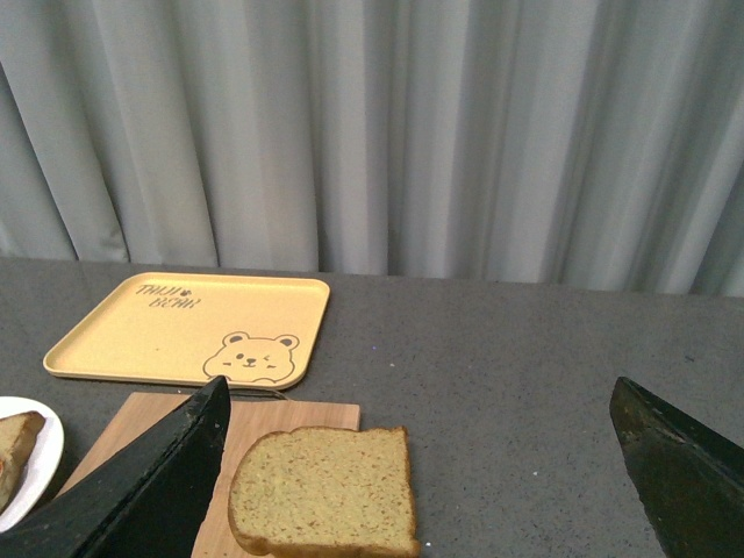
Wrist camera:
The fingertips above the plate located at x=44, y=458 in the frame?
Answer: yes
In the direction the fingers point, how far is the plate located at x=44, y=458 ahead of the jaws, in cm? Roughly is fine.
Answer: 19
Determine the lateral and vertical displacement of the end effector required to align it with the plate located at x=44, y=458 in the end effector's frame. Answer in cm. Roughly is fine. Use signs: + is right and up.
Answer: -29, -26
